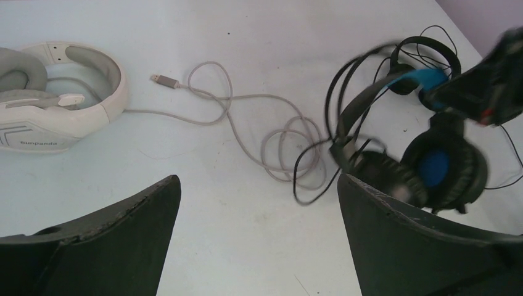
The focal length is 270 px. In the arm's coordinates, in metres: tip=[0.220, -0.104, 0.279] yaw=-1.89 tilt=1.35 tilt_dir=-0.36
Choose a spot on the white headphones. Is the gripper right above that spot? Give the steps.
White headphones: at (42, 126)
Going straight down, the gripper lands at: (231, 242)
Error right in the image ≈ -0.258 m
Error up in the image ≈ 0.130 m
Image right, in the arm's axes = (cos(yaw), sin(yaw)) = (cos(-1.89), sin(-1.89)) = (-0.314, -0.949)
Image up, in the arm's axes = (-sin(yaw), cos(yaw)) = (0.949, -0.314)
Move = error right × image right + error up × image up = -0.258 × (-0.314, -0.949) + 0.130 × (0.949, -0.314) = (0.204, 0.204) m
Goal = tip + move = (0.220, -0.104) + (0.204, 0.204) = (0.424, 0.100) m
Length of the move = √(0.204² + 0.204²) = 0.288 m
Lined up (within 0.02 m)? 0.288 ≥ 0.02, so no
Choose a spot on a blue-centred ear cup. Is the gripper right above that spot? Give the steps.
Blue-centred ear cup: at (440, 154)
Going straight down, the gripper lands at: (231, 242)
Error right in the image ≈ 0.253 m
Error up in the image ≈ 0.092 m
Image right, in the arm's axes = (cos(yaw), sin(yaw)) = (cos(-1.89), sin(-1.89)) = (-0.314, -0.949)
Image up, in the arm's axes = (-sin(yaw), cos(yaw)) = (0.949, -0.314)
Move = error right × image right + error up × image up = 0.253 × (-0.314, -0.949) + 0.092 × (0.949, -0.314) = (0.008, -0.269) m
Goal = tip + move = (0.220, -0.104) + (0.008, -0.269) = (0.228, -0.373) m
Length of the move = √(0.008² + (-0.269)²) = 0.269 m
Lined up (within 0.02 m)? 0.269 ≥ 0.02, so no
